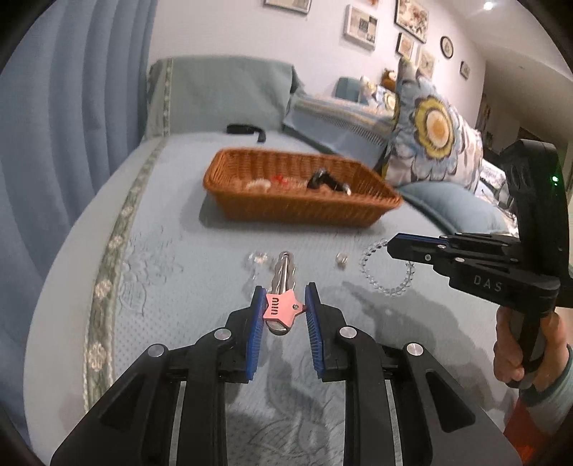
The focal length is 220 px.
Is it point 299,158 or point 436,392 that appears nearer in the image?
point 436,392

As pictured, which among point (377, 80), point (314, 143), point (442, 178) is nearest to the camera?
point (442, 178)

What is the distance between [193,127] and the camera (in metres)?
0.945

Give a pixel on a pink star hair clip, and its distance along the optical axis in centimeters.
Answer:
(281, 309), 10.9 centimeters

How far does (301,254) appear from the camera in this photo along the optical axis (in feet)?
0.887

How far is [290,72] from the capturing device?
1029 mm

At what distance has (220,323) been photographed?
0.179 m

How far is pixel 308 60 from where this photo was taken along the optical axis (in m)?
1.103

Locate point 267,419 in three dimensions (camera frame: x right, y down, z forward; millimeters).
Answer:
(-14, 131, 118)

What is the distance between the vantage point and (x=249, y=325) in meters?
0.083

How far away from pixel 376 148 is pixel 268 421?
27.24 inches

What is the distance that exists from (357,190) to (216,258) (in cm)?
30.2

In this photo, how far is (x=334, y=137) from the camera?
76.9 cm

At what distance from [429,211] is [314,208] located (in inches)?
14.45

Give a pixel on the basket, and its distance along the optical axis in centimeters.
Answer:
(304, 212), 30.0 centimeters

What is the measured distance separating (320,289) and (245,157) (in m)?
0.293

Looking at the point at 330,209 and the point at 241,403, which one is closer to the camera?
the point at 241,403

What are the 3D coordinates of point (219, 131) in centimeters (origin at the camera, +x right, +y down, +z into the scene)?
(-34.5, -54.4, 100.5)

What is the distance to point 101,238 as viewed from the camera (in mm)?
243
